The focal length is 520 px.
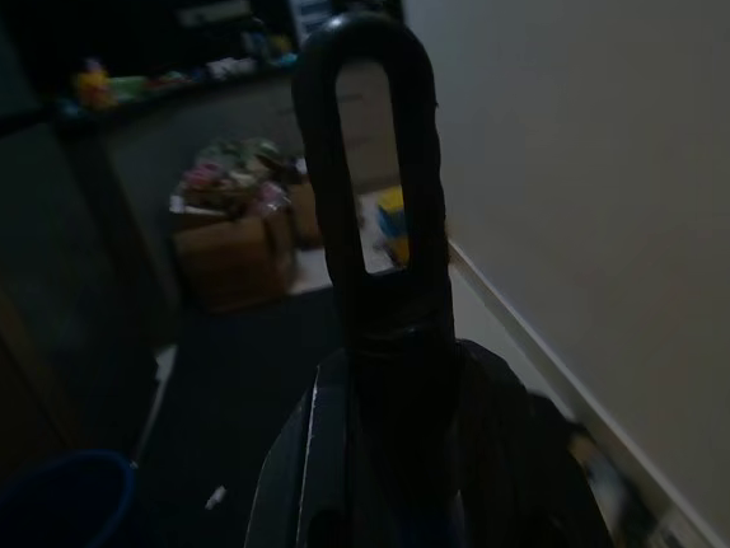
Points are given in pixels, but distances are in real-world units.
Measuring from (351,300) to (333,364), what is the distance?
0.015 metres

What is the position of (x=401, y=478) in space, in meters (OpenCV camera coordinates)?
(0.007, 0.038, 0.098)

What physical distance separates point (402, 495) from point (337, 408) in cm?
2.9

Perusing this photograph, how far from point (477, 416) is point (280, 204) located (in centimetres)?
129.1

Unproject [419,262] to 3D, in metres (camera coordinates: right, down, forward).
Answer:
(0.009, -0.002, 0.085)

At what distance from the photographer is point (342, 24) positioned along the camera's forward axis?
0.236 feet

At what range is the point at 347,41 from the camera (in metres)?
0.072

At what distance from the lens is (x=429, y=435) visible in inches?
3.74

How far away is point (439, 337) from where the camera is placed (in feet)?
0.290

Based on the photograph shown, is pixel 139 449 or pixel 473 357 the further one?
pixel 139 449

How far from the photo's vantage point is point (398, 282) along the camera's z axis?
85 millimetres

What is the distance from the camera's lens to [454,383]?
0.092 m

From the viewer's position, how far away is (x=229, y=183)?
1.327 metres

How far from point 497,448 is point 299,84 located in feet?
0.198

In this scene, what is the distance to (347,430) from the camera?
0.078 m

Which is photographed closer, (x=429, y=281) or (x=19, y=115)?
(x=429, y=281)

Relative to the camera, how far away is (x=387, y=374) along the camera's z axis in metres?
0.090

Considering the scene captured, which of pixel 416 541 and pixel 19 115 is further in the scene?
pixel 19 115

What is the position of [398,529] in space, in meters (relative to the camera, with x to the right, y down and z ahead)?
(0.007, 0.050, 0.103)

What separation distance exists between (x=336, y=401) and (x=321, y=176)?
36 mm

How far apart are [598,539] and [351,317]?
0.046m
